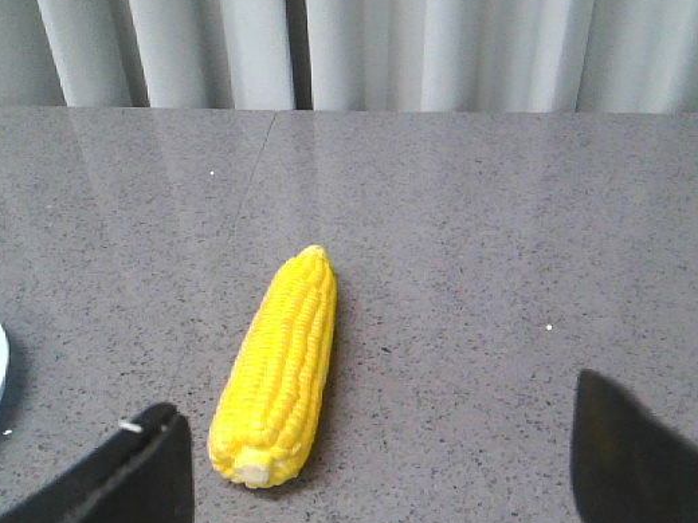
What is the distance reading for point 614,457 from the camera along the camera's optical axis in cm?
9.8

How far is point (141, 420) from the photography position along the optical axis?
0.348 feet

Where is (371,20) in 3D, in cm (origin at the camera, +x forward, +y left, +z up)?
(67.0, -2.3, 24.3)

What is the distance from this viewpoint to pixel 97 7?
675 mm

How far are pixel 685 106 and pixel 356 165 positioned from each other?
0.369m

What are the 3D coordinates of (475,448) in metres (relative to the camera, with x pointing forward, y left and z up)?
(0.344, -0.066, -0.098)

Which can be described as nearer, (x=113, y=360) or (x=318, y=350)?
(x=318, y=350)

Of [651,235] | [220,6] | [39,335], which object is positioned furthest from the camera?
[220,6]

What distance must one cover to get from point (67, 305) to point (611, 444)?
1.363ft

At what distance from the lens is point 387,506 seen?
12.55 inches

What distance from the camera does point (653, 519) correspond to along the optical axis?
8.7 centimetres

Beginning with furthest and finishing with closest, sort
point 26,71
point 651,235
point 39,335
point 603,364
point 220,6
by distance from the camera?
point 26,71 → point 220,6 → point 651,235 → point 39,335 → point 603,364

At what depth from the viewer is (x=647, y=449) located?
89 millimetres

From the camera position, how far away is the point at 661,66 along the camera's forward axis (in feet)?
2.167

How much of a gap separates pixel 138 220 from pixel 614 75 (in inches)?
19.43

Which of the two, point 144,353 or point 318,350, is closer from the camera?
point 318,350

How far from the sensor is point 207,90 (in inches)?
28.78

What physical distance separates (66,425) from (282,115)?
40.6cm

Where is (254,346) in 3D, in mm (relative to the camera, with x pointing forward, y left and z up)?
(346, 49, -44)

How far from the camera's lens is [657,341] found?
40.4cm

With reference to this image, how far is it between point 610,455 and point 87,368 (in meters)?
0.360

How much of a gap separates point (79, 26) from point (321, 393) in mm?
518

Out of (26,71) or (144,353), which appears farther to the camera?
(26,71)
